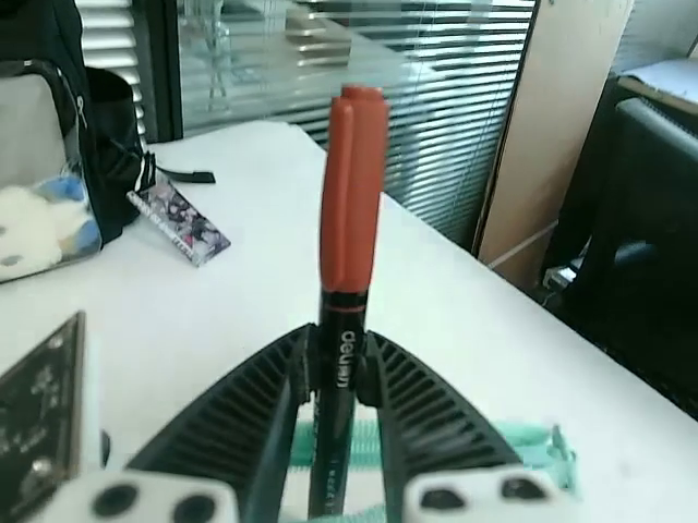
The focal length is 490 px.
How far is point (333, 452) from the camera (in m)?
0.139
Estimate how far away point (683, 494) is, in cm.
37.8
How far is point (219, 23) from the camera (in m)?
0.615
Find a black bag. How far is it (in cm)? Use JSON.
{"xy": [109, 108], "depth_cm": 41.8}
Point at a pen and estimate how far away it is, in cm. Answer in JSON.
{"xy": [348, 262], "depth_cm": 12.1}
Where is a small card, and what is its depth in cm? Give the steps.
Pixel: (179, 224)
Edge pixels: (148, 188), (214, 255)
Apparent span = √((214 − 148)² + (255 − 188)²) = 94 px
Actual span ≈ 9.0 cm
Depth = focal length × actual span ÷ apparent span = 490 × 9.0 ÷ 94 = 46.9 cm
